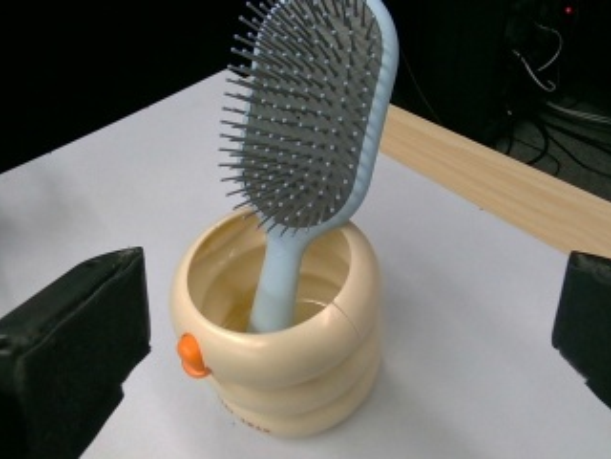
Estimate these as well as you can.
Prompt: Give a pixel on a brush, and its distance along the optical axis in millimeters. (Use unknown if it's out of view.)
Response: (312, 115), 187 mm

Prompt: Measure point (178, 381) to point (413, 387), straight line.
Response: Approximately 149 mm

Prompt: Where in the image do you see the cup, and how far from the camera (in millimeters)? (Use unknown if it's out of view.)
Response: (287, 383), 182 mm

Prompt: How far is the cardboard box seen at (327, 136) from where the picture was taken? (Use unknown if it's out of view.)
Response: unknown

